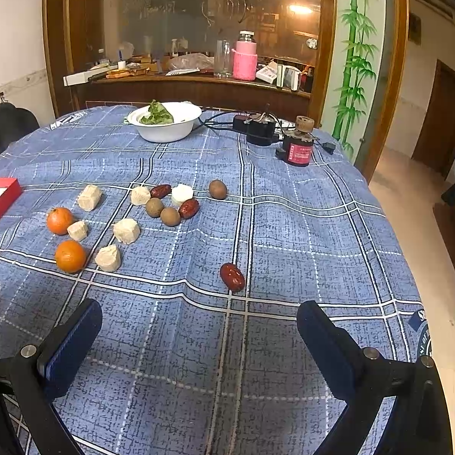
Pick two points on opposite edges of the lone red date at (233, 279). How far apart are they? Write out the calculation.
Real size ≈ 2.9 cm
Edge pixels: (223, 263), (240, 290)
Apparent size = √((240 − 223)² + (290 − 263)²) = 32 px
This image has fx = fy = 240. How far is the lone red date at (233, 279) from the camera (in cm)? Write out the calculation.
Distance = focal length × real size / apparent size = 240 × 2.9 / 32 = 21.8 cm
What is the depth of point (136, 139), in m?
0.457
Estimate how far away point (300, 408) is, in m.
0.128
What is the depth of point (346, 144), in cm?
75.5
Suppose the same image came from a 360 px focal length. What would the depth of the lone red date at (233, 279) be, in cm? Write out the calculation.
Distance = focal length × real size / apparent size = 360 × 2.9 / 32 = 32.6 cm
